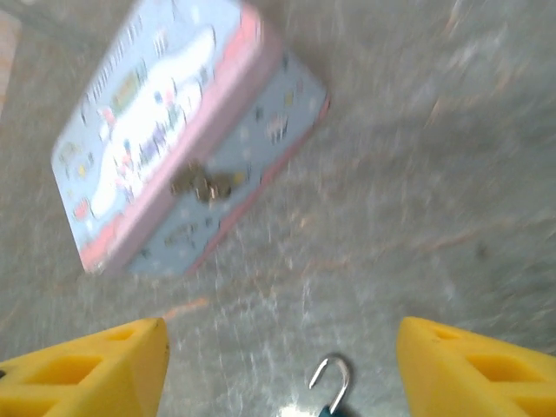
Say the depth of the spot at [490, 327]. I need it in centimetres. approximately 15 cm
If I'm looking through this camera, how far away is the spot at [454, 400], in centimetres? approximately 6 cm
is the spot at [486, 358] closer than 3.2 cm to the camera no
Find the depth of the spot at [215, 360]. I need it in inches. approximately 9 in
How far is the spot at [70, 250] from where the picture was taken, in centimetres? approximately 37 cm
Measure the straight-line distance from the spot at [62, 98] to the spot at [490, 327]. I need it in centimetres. approximately 55 cm
